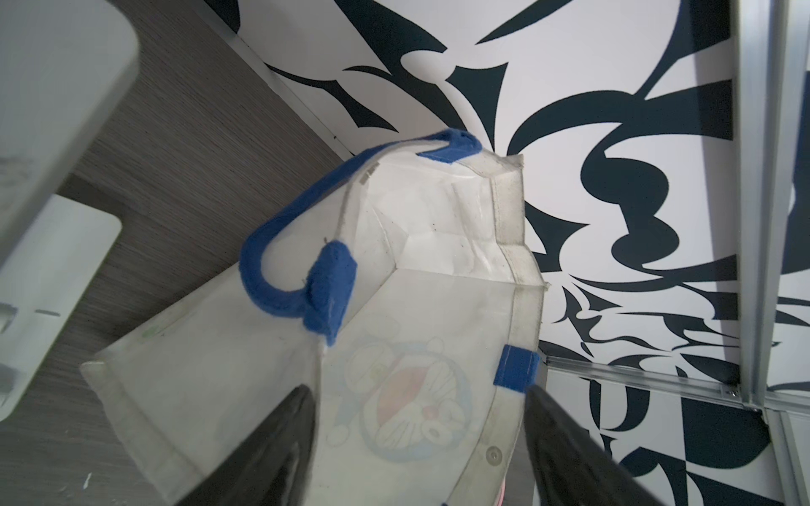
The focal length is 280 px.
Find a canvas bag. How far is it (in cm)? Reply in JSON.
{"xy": [406, 331], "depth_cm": 32.1}
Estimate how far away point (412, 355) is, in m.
0.304
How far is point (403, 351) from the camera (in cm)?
30.7
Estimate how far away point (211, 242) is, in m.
0.288
